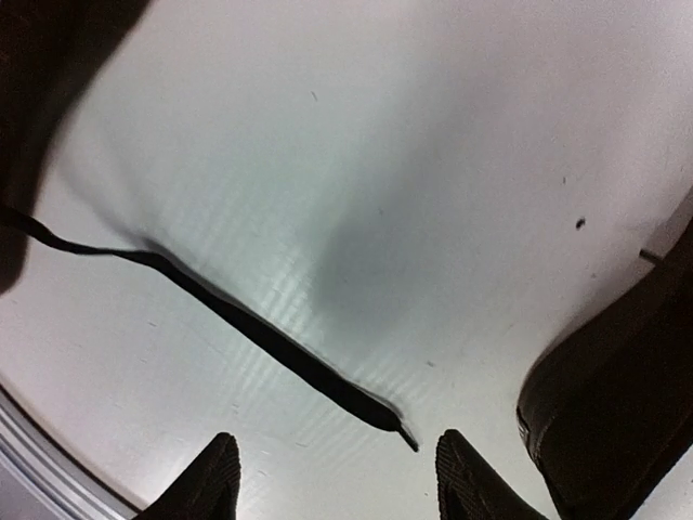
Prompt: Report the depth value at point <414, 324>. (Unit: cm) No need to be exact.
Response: 14 centimeters.

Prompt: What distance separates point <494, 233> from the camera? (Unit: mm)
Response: 130 millimeters.

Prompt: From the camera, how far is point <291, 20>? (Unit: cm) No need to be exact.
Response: 12 centimeters.

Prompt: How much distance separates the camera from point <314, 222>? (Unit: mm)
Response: 137 millimeters.

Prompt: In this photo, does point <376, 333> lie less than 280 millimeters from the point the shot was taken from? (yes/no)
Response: Yes.

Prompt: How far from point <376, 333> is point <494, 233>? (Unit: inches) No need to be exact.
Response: 2 inches.

